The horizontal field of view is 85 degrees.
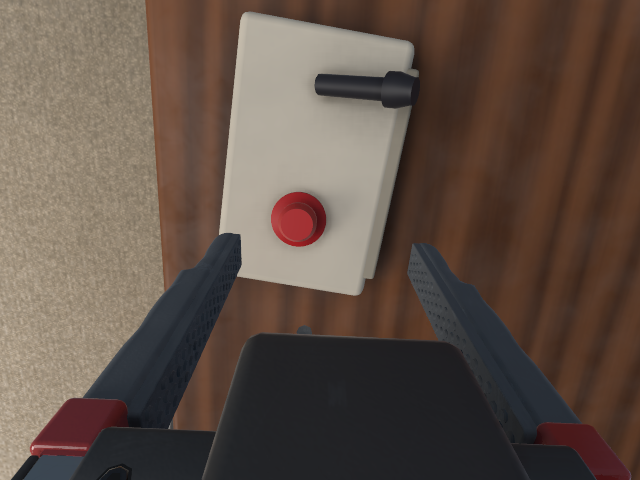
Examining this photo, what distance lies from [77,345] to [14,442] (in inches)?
21.30

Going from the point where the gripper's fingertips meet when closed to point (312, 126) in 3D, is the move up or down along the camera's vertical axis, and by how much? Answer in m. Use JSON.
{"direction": "up", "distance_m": 0.100}

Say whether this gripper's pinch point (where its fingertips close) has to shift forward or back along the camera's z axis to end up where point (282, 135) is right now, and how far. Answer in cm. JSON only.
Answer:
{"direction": "forward", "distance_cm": 11.9}

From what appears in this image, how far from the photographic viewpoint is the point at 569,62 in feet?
1.024

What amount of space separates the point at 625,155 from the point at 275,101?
33.2 centimetres

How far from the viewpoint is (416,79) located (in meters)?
0.234

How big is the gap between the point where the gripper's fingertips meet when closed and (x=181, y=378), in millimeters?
90

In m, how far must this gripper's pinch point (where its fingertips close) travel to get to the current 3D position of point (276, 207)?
0.140

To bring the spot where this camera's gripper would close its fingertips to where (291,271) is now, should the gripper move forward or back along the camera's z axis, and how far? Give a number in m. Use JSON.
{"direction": "forward", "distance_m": 0.149}

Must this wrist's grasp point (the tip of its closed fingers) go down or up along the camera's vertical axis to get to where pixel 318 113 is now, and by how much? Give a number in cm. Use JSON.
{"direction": "up", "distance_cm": 11.0}

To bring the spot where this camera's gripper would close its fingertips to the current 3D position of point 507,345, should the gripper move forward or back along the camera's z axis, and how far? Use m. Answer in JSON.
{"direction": "back", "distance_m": 0.069}

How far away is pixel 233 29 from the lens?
308mm

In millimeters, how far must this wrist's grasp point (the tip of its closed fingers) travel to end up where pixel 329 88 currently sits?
153

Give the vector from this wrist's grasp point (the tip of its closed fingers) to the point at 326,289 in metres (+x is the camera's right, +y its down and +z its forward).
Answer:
(0.003, 0.039, 0.154)

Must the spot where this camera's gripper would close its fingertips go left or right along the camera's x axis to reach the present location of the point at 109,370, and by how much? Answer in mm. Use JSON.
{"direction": "left", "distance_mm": 53}

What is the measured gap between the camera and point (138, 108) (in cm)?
106.4

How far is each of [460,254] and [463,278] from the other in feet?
0.088

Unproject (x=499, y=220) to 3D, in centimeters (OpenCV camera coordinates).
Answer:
(17.9, -1.9, 34.8)

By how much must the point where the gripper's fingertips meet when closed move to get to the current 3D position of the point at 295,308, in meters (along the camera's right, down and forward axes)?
(-0.029, 0.067, 0.206)

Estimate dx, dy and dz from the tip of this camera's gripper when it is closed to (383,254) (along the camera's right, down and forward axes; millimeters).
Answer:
(62, 8, 190)
